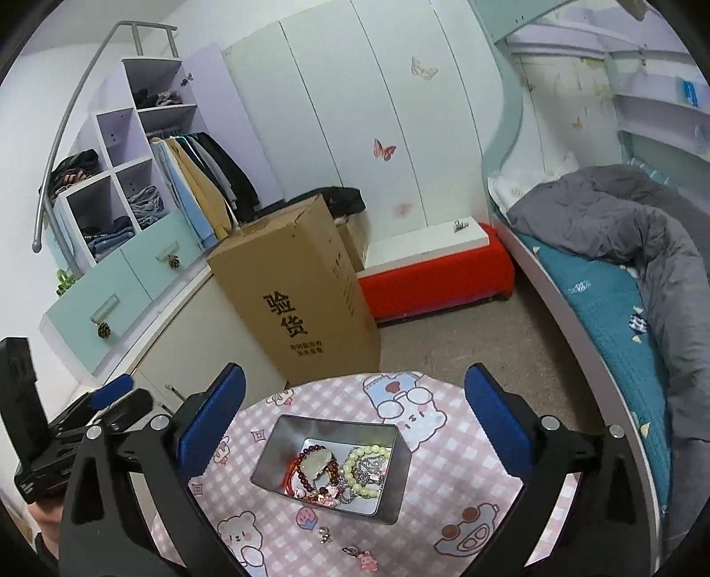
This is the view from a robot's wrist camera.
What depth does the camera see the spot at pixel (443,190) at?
That's 53.9 inches.
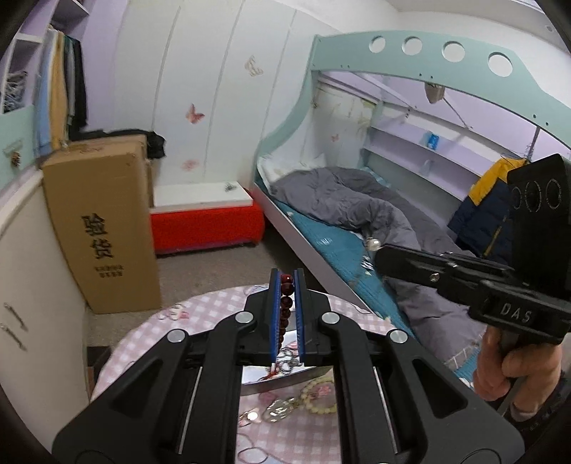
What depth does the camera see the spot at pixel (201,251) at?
That's 56.7 inches.
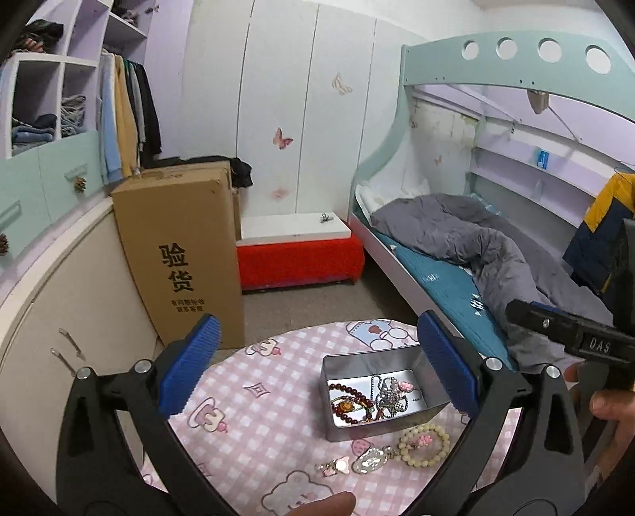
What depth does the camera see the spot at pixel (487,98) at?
That's 56.3 inches.
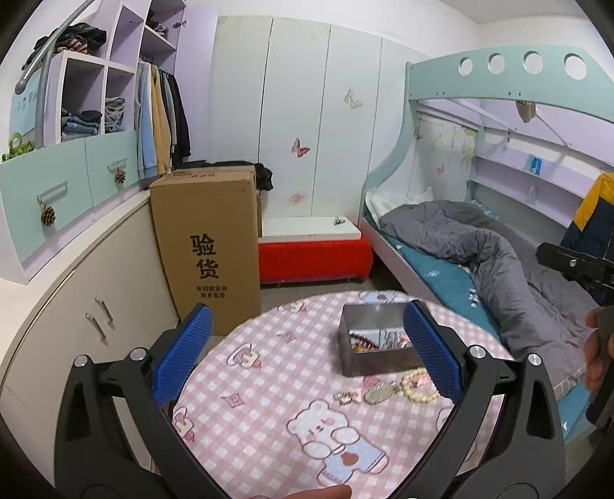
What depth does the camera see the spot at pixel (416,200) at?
That's 68.5 inches.
